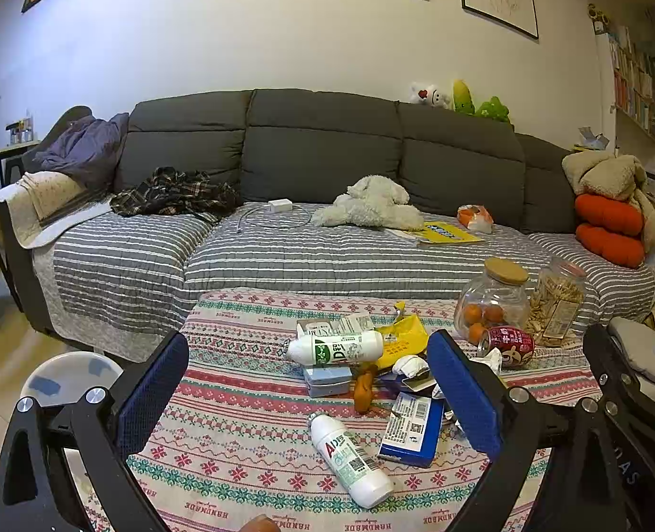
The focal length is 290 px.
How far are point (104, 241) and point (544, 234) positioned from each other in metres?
1.503

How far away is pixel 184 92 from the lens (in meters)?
1.048

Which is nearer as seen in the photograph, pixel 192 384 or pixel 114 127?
pixel 192 384

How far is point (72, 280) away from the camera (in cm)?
53.2

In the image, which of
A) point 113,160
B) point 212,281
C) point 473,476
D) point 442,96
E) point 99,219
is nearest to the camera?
point 473,476

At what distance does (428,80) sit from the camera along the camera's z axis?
3.507 feet

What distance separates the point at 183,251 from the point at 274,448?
0.485 metres

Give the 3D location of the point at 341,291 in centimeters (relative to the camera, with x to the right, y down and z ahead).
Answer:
(2.6, 4.8, 54.9)

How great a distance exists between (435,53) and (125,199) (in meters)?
1.414

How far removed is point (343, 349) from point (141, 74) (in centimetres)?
152.4

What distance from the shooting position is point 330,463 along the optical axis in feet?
0.774

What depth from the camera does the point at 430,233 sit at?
28.70 inches

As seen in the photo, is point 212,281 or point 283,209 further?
point 283,209

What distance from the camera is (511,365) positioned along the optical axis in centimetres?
36.9

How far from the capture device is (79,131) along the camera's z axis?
0.769 m

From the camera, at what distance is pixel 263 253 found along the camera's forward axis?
1.892 ft

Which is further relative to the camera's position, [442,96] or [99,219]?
[442,96]

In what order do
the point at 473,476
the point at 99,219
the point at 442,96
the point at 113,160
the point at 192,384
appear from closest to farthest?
the point at 473,476, the point at 192,384, the point at 99,219, the point at 113,160, the point at 442,96

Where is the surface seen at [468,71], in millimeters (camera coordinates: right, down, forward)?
(687, -902, 1044)

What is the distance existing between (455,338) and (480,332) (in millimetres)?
44

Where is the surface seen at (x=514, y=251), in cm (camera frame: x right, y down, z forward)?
(52.2, -3.3, 69.6)

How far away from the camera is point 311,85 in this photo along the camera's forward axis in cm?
107.6

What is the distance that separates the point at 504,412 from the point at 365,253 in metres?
0.530
